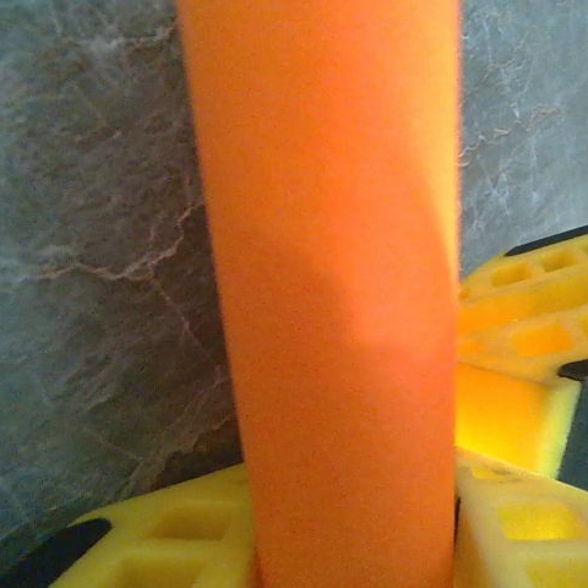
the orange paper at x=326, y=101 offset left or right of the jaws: 3 mm left
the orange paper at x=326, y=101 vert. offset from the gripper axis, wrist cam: 69 mm up
